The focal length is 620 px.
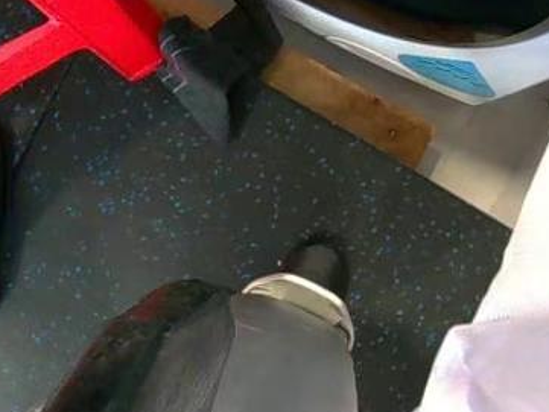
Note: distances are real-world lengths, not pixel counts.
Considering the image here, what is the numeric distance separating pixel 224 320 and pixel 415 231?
0.53 meters

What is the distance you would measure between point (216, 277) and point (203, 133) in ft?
0.47

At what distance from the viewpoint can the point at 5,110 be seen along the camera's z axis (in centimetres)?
62.6

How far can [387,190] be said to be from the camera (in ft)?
2.00

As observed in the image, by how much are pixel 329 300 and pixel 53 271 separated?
17.28 inches

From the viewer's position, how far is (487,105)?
75.6 cm

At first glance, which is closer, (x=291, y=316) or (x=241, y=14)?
(x=291, y=316)

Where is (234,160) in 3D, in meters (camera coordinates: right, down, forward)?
(-0.037, -0.043, 0.613)

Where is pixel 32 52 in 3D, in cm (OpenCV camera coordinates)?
(-17.8, -11.3, 48.2)

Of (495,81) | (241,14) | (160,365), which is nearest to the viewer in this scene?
(160,365)

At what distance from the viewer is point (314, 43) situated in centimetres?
70.0

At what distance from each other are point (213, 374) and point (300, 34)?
64.2cm

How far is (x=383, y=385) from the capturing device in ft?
2.01

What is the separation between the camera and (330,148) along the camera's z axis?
0.61 m

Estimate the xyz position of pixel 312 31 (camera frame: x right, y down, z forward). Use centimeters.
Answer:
(4.3, -18.9, 68.5)

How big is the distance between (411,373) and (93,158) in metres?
0.38

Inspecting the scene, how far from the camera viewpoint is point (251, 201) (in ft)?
2.02

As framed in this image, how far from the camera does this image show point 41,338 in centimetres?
62.8

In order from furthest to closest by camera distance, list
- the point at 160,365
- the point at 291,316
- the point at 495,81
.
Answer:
the point at 495,81, the point at 291,316, the point at 160,365

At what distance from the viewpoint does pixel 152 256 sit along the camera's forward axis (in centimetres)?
62.0

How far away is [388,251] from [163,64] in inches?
11.05
